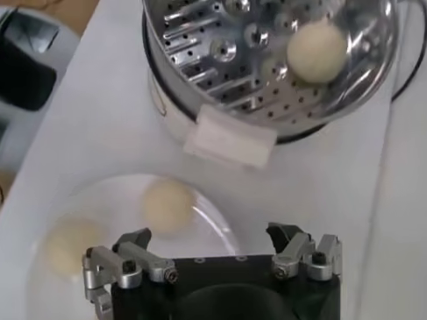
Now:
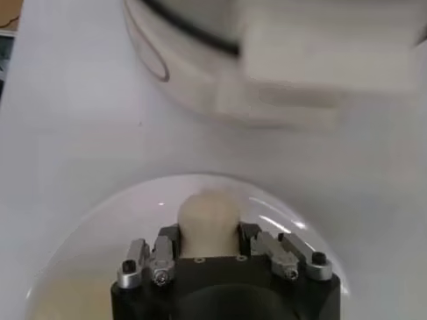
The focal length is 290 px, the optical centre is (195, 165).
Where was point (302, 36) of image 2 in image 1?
[223, 132]
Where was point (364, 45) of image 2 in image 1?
[249, 142]
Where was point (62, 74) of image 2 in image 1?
[97, 90]
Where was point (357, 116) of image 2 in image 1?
[282, 167]
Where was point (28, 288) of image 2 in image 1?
[43, 222]
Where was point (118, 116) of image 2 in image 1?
[127, 127]
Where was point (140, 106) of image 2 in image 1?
[143, 125]
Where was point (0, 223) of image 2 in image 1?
[35, 177]
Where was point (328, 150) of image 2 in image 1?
[256, 184]
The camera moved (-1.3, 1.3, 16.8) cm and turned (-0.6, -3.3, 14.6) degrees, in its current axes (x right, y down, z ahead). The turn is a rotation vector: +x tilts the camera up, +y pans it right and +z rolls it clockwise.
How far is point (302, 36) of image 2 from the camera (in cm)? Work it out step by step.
Match in image 1: (223, 132)
Lens distortion: small
Corrected for the turn = (223, 132) rotated by (0.6, 3.3, -14.6) degrees = (230, 121)
Disparity in y = 121 - 36 = 85 px
Pixels from centre = 121 - 165 = -44 px
Depth = (focal length × move down - pixels from centre × move ahead) / disparity = (290 × 1.3 - (-44) × 16.8) / 85 = (377 - (-739.2)) / 85 = 1116.2 / 85 = 13.1 cm
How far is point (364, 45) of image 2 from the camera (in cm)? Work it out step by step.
Match in image 1: (249, 142)
Lens distortion: small
Corrected for the turn = (249, 142) rotated by (0.6, 3.3, -14.6) degrees = (258, 124)
Disparity in x = 258 - 364 = -106 px
Pixels from centre = 258 - 195 = 63 px
Depth = (focal length × move right - pixels from centre × move ahead) / disparity = (290 × (-1.3) - 63 × 16.8) / (-106) = (-377 - 1058.4) / (-106) = -1435.4 / (-106) = 13.5 cm
